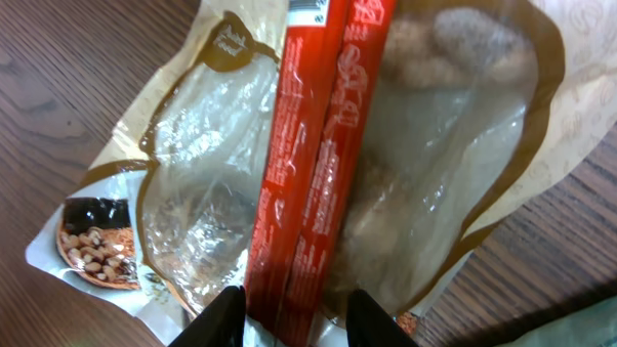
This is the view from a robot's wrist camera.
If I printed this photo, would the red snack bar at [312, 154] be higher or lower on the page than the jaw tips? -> Higher.
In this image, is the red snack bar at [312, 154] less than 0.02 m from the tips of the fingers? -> No.
